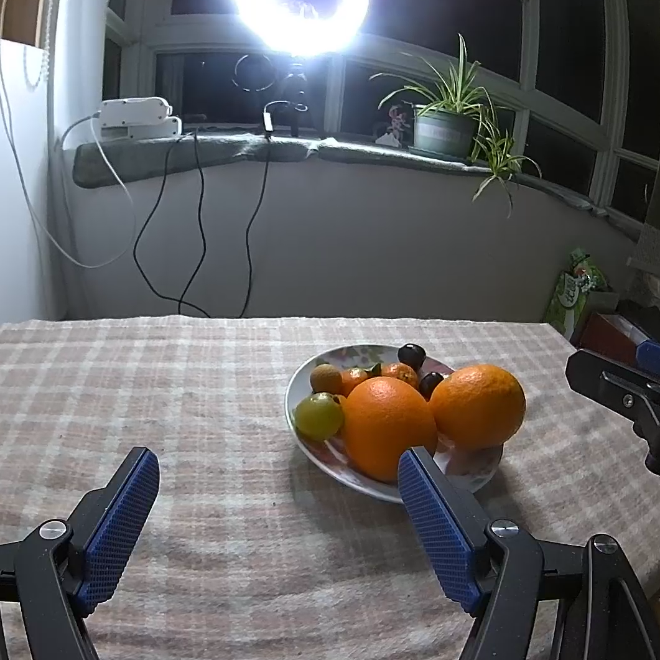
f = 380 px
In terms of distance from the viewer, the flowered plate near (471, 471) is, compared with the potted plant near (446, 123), closer.
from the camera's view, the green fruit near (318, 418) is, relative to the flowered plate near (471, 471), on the left.
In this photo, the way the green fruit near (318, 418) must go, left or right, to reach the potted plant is right.
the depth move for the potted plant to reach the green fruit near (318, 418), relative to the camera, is closer
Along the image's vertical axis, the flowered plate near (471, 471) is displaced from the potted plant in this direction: down.
